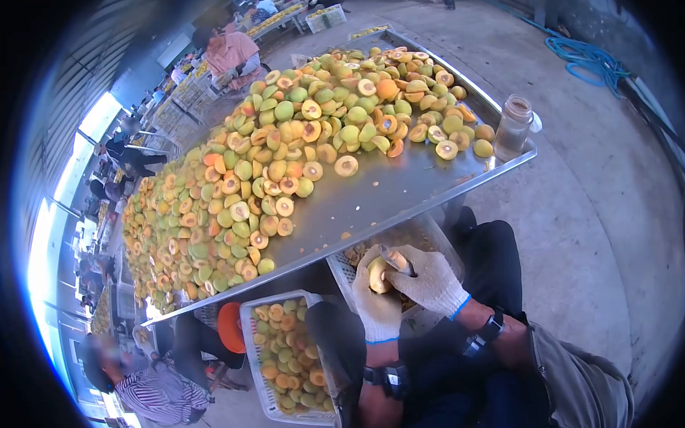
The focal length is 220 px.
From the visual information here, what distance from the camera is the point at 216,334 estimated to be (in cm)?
100.3

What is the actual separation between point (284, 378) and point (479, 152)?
105.7cm

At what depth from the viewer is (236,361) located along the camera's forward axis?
3.231ft

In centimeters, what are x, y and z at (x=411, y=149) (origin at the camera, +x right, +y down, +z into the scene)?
(20.9, -20.0, 64.6)

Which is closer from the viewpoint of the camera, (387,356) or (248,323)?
(387,356)

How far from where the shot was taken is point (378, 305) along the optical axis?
1.097 feet

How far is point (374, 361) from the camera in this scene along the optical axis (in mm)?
323

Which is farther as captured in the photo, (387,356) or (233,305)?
(233,305)

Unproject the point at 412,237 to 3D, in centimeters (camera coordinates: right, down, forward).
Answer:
(28.2, 9.7, 87.2)

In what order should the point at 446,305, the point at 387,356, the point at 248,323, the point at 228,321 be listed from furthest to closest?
the point at 228,321, the point at 248,323, the point at 387,356, the point at 446,305

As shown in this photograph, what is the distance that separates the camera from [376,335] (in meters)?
0.327

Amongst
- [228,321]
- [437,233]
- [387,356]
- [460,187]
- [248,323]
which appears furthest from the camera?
[228,321]

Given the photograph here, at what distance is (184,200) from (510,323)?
1.022m

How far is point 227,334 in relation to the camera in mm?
875

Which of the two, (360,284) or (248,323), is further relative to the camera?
(248,323)

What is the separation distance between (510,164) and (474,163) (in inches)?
4.45

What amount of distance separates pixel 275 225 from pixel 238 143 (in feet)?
0.966

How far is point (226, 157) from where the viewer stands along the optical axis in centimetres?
64.8

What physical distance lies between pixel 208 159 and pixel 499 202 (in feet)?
3.983

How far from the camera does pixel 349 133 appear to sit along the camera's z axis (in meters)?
0.631

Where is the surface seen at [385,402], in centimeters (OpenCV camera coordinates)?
(6.7, 33.7, 28.7)

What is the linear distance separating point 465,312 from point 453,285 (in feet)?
0.162

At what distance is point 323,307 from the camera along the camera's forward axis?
1.742ft
